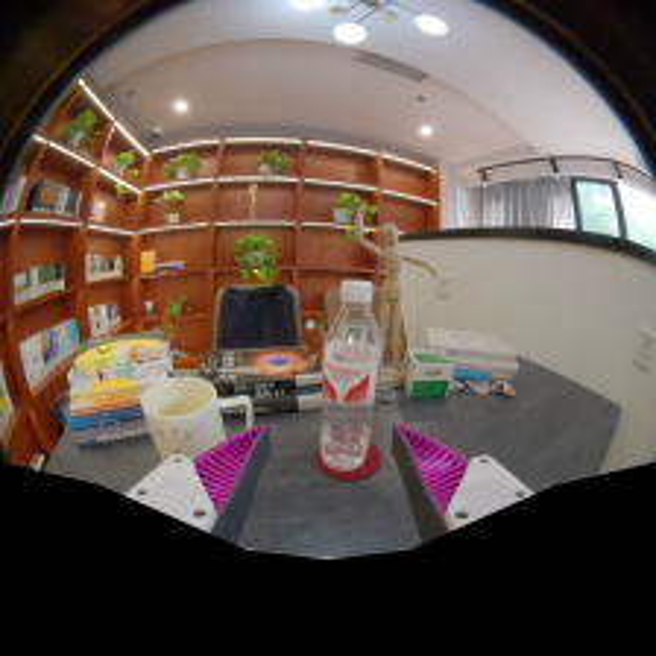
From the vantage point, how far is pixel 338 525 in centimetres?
19.9

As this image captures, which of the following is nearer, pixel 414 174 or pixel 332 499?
pixel 332 499

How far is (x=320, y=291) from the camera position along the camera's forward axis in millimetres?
2578

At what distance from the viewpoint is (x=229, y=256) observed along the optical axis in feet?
7.460

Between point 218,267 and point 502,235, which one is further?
point 218,267

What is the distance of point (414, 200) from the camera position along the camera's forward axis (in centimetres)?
250.6

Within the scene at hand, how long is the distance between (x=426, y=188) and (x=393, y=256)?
2850 millimetres

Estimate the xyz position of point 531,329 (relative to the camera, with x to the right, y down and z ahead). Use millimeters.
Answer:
(654, 7, 632)

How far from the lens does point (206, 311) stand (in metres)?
2.380

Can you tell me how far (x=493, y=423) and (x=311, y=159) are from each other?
2640 mm

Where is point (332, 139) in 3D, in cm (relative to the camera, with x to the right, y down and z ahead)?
(3.2, -191.6, 209.0)

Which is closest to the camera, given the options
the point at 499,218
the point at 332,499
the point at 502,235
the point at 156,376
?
the point at 332,499

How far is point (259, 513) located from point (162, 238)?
266.6 cm

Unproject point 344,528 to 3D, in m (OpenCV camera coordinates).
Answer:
(0.015, 0.201, 0.195)

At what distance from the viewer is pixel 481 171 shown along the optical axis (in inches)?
85.72

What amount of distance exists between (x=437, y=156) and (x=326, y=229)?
165.9 cm

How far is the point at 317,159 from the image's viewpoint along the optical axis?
2.194 m

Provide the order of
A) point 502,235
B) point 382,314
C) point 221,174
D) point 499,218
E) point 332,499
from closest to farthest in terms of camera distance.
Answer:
point 332,499
point 382,314
point 502,235
point 221,174
point 499,218

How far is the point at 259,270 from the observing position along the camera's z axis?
214.9 centimetres

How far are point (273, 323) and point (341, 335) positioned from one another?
31.55 inches

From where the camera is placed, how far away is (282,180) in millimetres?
2032

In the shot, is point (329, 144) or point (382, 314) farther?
point (329, 144)

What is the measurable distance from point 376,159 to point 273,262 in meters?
1.536
